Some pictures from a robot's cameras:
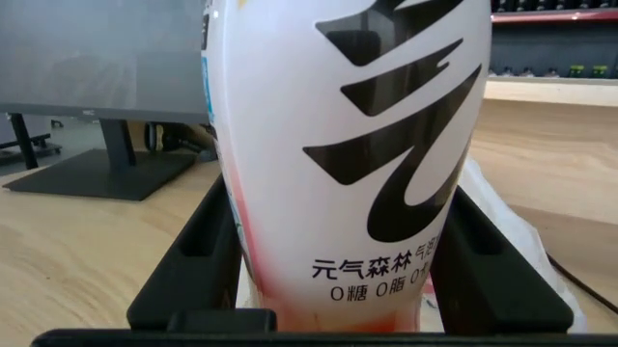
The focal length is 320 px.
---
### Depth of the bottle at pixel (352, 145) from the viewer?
2.4 inches.

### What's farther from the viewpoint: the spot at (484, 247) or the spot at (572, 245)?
The spot at (572, 245).

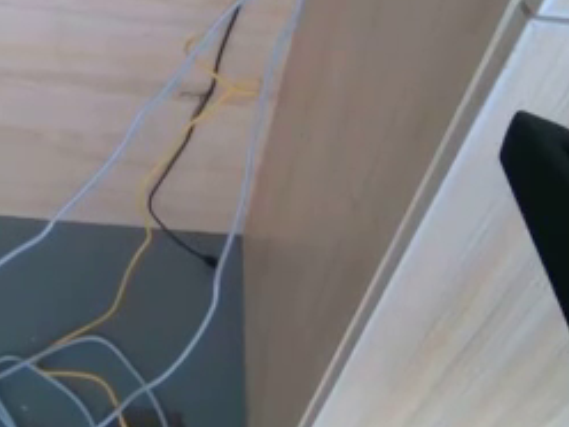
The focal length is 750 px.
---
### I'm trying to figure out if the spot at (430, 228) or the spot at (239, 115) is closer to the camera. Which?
The spot at (430, 228).

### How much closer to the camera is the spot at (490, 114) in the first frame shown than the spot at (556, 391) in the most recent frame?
10.7 inches.

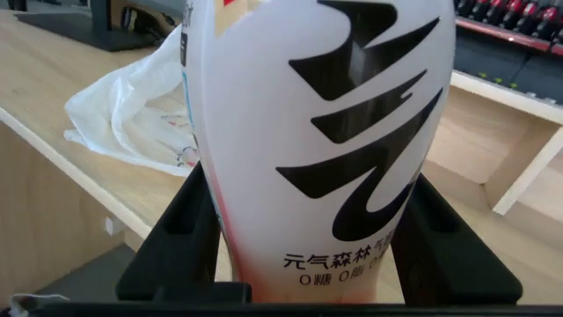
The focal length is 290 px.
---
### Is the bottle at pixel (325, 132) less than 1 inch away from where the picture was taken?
No.

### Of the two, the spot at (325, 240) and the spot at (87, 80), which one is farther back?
The spot at (87, 80).

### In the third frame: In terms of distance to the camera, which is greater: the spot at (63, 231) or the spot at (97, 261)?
The spot at (97, 261).

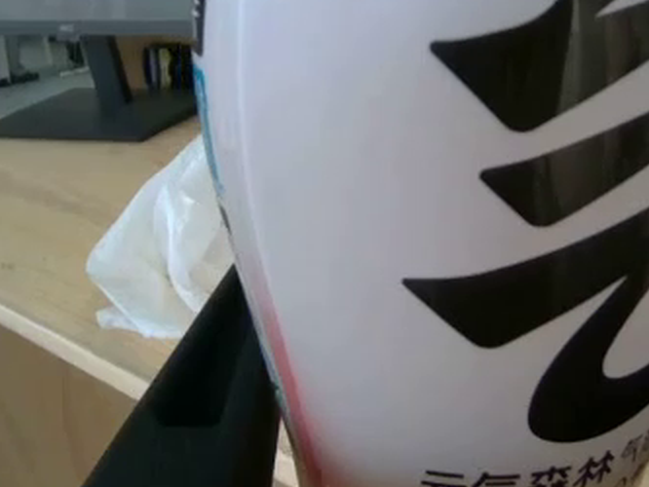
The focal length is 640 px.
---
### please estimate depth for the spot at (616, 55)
2.1 inches.

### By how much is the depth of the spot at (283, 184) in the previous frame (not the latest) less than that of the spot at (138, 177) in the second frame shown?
42.6 inches.

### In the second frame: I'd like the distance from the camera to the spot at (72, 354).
42.8 inches.

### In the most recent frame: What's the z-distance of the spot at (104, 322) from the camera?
14.5 inches.

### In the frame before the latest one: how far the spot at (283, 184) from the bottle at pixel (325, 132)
0.6 inches.

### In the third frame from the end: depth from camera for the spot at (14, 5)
35.9 inches.

